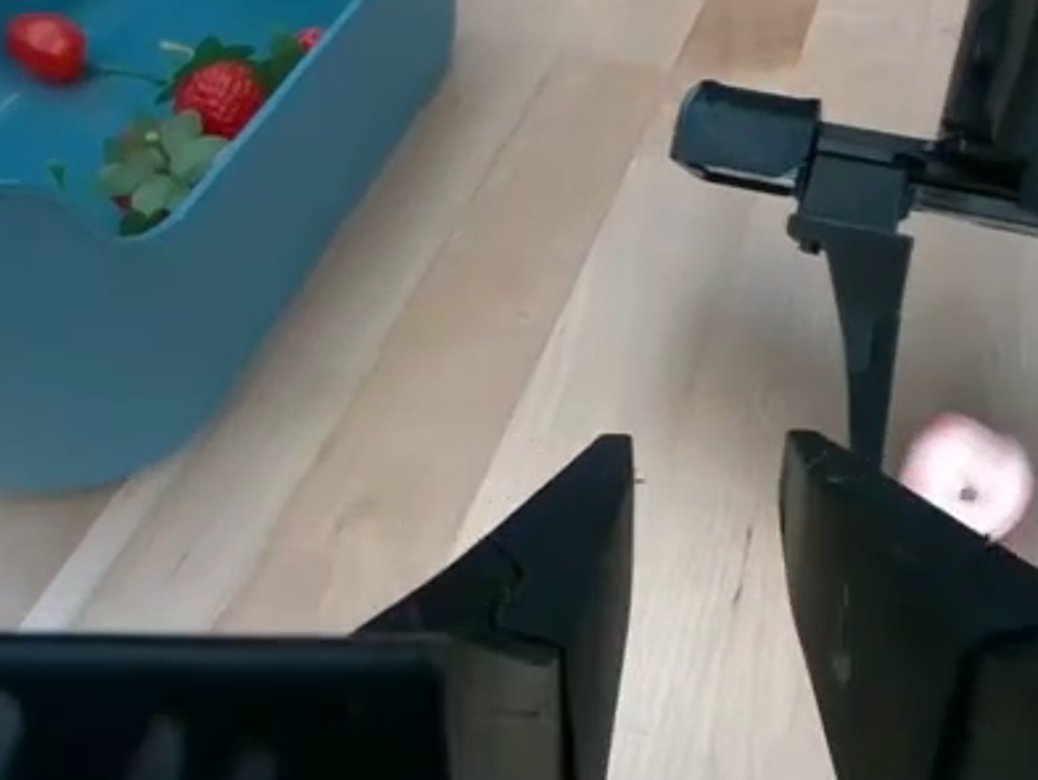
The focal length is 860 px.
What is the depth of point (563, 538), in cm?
7.6
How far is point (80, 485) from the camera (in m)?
0.225
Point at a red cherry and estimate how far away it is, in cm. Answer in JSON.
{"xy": [43, 38], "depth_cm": 31.5}
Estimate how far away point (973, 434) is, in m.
0.217
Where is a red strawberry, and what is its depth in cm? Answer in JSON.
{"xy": [220, 93], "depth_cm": 28.6}
